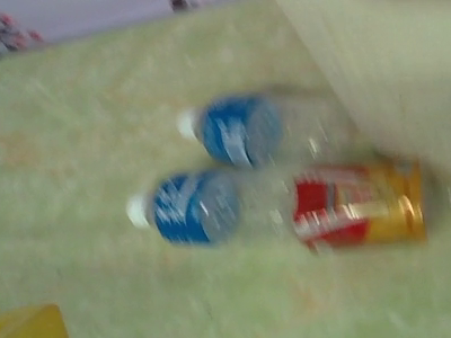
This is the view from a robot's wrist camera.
approach-axis distance from fingertips to the blue-labelled bottle seen at (261, 129) (cm): 27.0
the blue-labelled bottle seen at (261, 129) left/right of gripper: left
